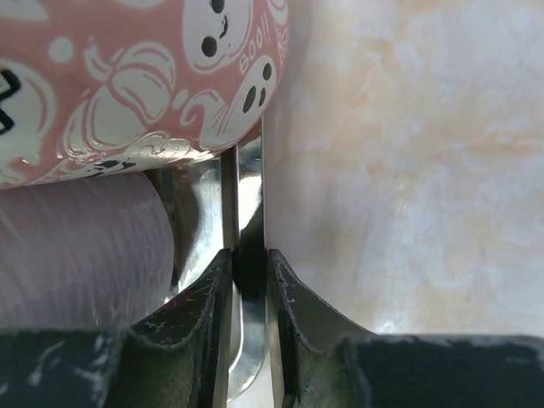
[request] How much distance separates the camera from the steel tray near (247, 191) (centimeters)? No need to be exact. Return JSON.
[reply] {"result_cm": 14}
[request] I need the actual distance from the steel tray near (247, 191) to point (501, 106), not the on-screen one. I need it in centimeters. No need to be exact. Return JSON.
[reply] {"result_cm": 9}
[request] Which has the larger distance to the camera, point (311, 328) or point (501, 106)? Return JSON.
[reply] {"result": "point (501, 106)"}
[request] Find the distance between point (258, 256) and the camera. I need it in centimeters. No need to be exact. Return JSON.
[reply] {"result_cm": 15}
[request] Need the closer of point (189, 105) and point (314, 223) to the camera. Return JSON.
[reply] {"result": "point (189, 105)"}
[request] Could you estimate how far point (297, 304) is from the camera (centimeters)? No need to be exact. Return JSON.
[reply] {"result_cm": 9}
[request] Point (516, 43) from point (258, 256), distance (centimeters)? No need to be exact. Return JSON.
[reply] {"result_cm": 12}
